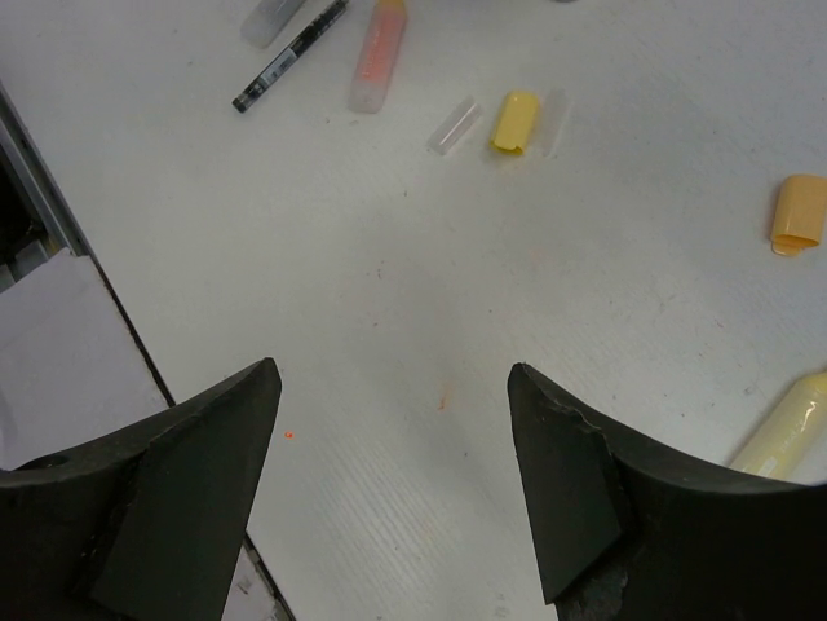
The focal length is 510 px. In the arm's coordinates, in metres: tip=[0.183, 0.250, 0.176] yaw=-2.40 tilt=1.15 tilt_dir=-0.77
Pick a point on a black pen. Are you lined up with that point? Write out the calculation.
Black pen: at (314, 35)
Where the gripper would land if lowered straight down: (439, 414)
Offset right in the picture ~ -0.087 m
Offset up in the picture ~ 0.269 m
Picture right, in the arm's axes = (cos(yaw), sin(yaw)) = (cos(-2.40), sin(-2.40)) = (-0.737, -0.675)
Picture up, in the arm's axes = (-sin(yaw), cos(yaw)) = (0.675, -0.737)
Move = offset right * picture right + offset up * picture up = -0.087 * (-0.737, -0.675) + 0.269 * (0.675, -0.737) = (0.246, -0.140) m
New position = tip + move = (0.183, 0.250) + (0.246, -0.140) = (0.429, 0.110) m
Distance to move = sqrt(0.246**2 + (-0.140)**2) = 0.283 m
Lined up (within 0.02 m)? 0.283 >= 0.02, so no
